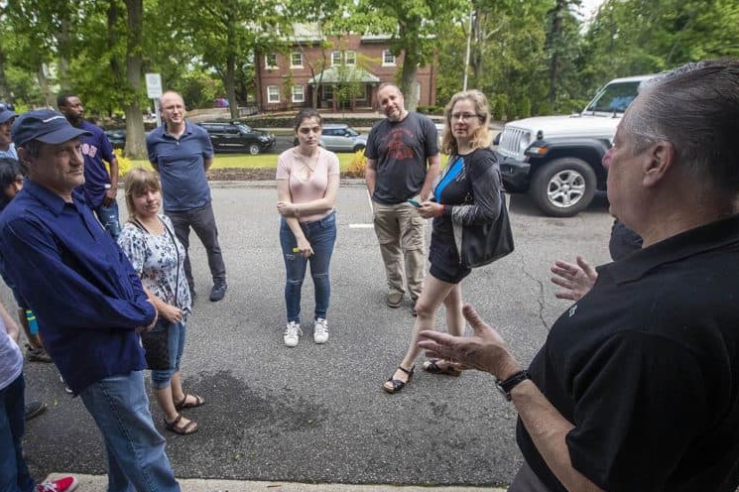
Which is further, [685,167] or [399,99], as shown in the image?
[399,99]

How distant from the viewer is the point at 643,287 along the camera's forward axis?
3.43ft

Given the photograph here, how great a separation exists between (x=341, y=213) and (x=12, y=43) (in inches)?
829

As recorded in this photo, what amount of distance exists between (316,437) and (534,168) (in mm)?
6560

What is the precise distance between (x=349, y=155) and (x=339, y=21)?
587 centimetres

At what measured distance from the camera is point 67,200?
186cm

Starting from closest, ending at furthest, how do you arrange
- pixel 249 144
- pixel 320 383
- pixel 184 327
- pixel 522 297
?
pixel 184 327 → pixel 320 383 → pixel 522 297 → pixel 249 144

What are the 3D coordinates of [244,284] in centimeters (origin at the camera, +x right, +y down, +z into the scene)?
(-144, 44, 529)

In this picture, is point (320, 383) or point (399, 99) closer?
point (320, 383)

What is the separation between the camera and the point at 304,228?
3829 millimetres

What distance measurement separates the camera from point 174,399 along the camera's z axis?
3.08 meters

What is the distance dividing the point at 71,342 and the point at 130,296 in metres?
0.31

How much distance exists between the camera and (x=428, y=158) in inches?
172

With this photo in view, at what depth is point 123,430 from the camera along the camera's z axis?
1.92 m

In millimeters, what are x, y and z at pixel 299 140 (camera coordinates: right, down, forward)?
(-570, -837, 3737)

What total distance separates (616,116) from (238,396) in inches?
313

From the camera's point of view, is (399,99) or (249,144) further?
(249,144)

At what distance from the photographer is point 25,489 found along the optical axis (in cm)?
223

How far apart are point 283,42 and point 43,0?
16155mm

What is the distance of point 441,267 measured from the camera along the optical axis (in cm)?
316

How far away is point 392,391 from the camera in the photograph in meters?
3.32

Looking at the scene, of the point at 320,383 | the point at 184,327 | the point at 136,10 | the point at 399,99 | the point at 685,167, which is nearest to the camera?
the point at 685,167

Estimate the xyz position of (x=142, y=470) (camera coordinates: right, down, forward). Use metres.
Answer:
(-1.00, 0.99, 1.97)
